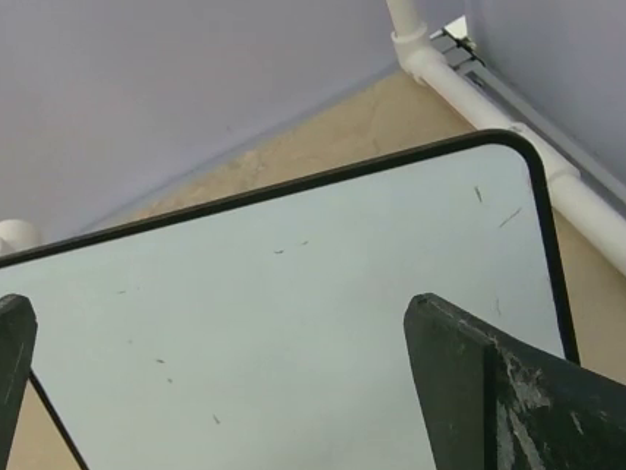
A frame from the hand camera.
What's the straight distance from the whiteboard located at (284,274) over to pixel (125,196) (mm)? Tell me briefly.
Straight-line distance, the whiteboard located at (284,274) to pixel (125,196): 434 mm.
What's the straight distance from pixel (439,336) over to pixel (601,110) (mm)? Tell me briefly.
Straight-line distance, pixel (439,336) to pixel (601,110): 412 mm.
What's the straight distance from pixel (94,423) over to pixel (543,51) (mm)? Tell me briefly.
Straight-line distance, pixel (94,423) to pixel (543,51): 439 mm.
What's the straight distance from pixel (111,428) over to pixel (432,289) (mm)? Tell me briefly.
Straight-line distance, pixel (111,428) to pixel (432,289): 212 mm.
